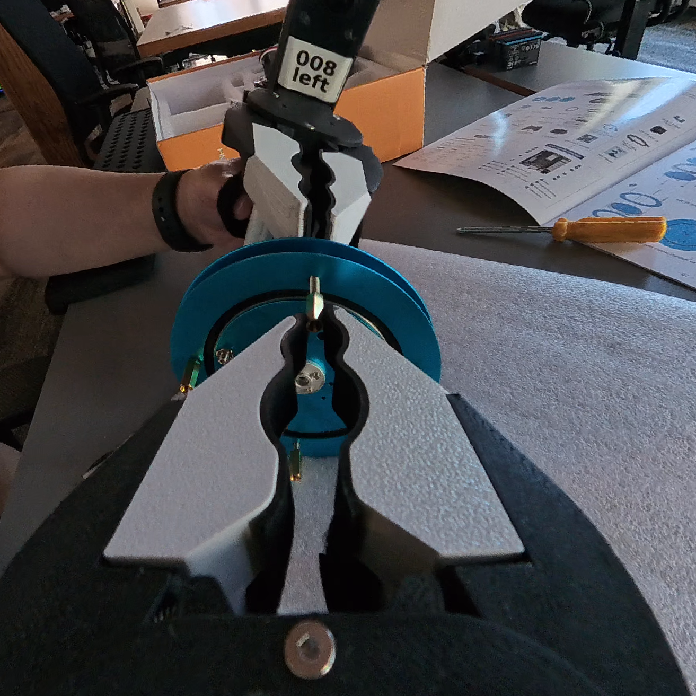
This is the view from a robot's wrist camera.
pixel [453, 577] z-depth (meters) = 0.063
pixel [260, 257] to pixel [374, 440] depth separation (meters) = 0.067
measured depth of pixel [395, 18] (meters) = 0.577
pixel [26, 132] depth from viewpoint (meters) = 3.856
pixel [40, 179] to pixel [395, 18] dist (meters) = 0.493
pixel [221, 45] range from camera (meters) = 1.352
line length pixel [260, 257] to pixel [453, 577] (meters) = 0.120
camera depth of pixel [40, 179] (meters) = 0.344
